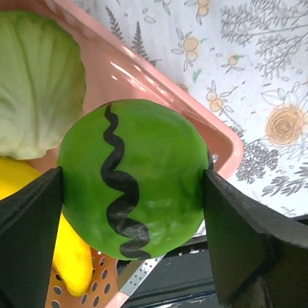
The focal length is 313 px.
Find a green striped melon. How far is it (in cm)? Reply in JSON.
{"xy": [132, 170], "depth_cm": 12.5}
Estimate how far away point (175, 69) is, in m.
0.275
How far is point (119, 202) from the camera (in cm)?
12.5
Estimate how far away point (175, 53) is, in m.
0.271
